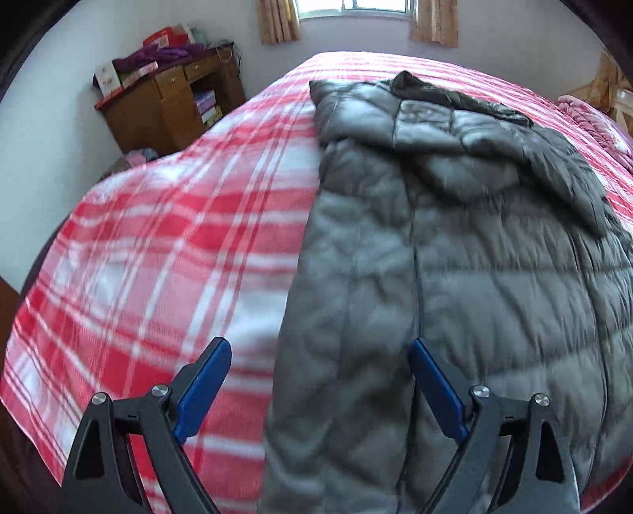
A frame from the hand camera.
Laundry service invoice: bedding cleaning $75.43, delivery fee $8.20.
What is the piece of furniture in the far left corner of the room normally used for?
It is a desk, normally used for working or writing at and for storing things.
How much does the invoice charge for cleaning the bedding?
The invoice charges $75.43 for cleaning the bedding.
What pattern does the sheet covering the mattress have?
The sheet has a red and white plaid pattern.
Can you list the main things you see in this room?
A bed, a quilted cover, a desk, a window and curtains.
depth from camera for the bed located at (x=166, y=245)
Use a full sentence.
The bed located at (x=166, y=245) sits 18.0cm from the camera.
